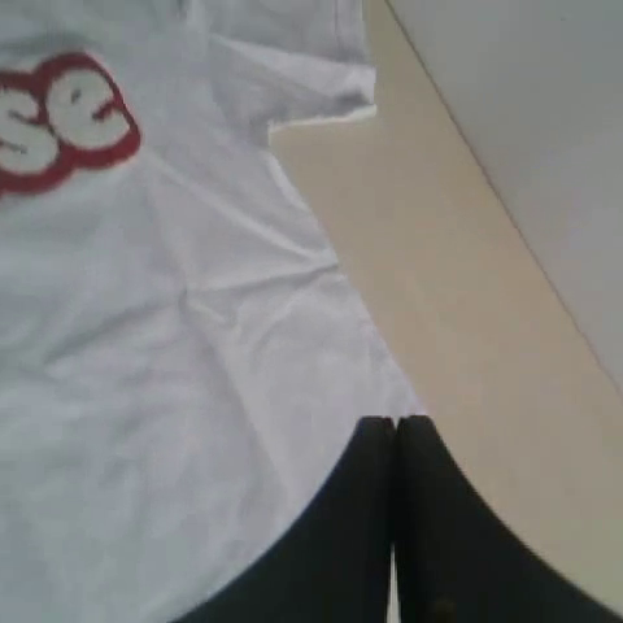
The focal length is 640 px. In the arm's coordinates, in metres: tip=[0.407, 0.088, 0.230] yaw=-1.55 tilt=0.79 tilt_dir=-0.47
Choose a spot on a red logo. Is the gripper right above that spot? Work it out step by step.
Red logo: at (55, 120)
Spot straight below the gripper: (167, 483)
Error right in the image ≈ -0.082 m
Error up in the image ≈ 0.181 m
Image right, in the arm's axes = (cos(yaw), sin(yaw)) = (cos(-1.55), sin(-1.55)) = (0.021, -1.000)
Image up, in the arm's axes = (-sin(yaw), cos(yaw)) = (1.000, 0.021)
Move = error right · image right + error up · image up = -0.082 · (0.021, -1.000) + 0.181 · (1.000, 0.021) = (0.179, 0.086) m
Goal = tip + move = (0.407, 0.088) + (0.179, 0.086) = (0.586, 0.174) m
Distance to move = √(0.179² + 0.086²) = 0.199 m
Lined up (within 0.02 m)? 0.199 ≥ 0.02, so no
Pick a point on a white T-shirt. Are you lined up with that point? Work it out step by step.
White T-shirt: at (184, 360)
Spot straight below the gripper: (167, 483)
Error right in the image ≈ 0.001 m
Error up in the image ≈ 0.067 m
Image right, in the arm's axes = (cos(yaw), sin(yaw)) = (cos(-1.55), sin(-1.55)) = (0.021, -1.000)
Image up, in the arm's axes = (-sin(yaw), cos(yaw)) = (1.000, 0.021)
Move = error right · image right + error up · image up = 0.001 · (0.021, -1.000) + 0.067 · (1.000, 0.021) = (0.067, 0.000) m
Goal = tip + move = (0.407, 0.088) + (0.067, 0.000) = (0.474, 0.088) m
Distance to move = √(0.067² + 0.000²) = 0.067 m
Lined up (within 0.02 m)? 0.067 ≥ 0.02, so no
